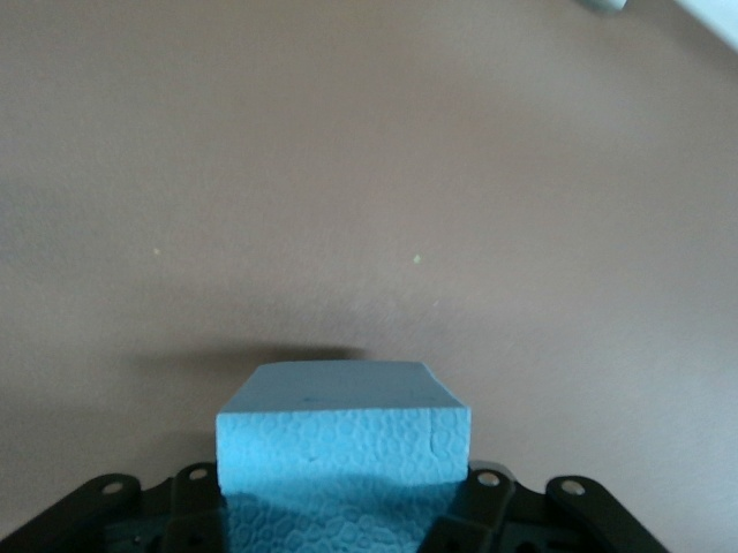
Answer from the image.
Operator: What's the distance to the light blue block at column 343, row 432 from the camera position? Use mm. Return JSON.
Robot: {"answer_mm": 107}
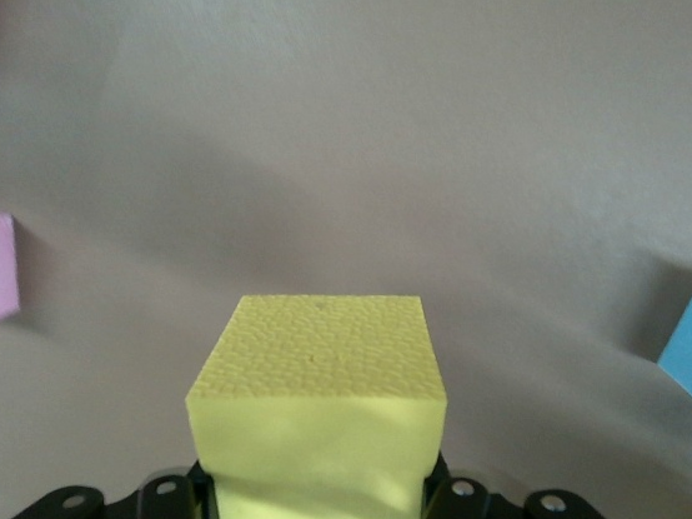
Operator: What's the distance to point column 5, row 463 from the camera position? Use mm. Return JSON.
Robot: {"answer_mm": 359}
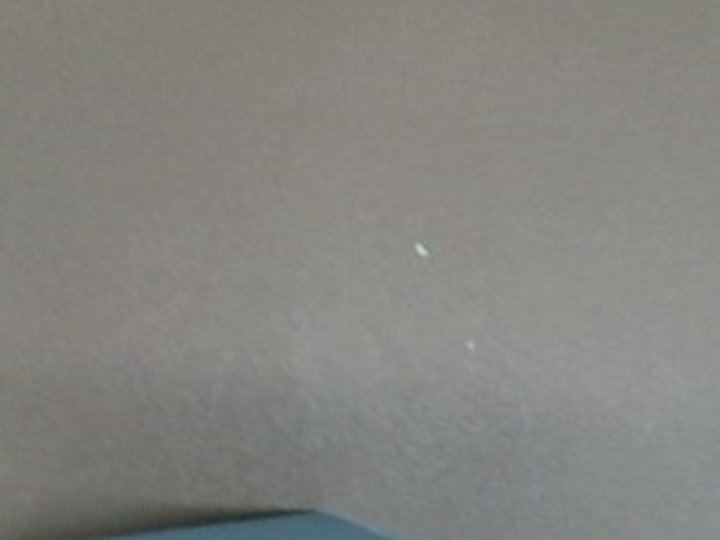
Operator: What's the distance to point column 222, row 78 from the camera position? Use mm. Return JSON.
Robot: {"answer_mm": 202}
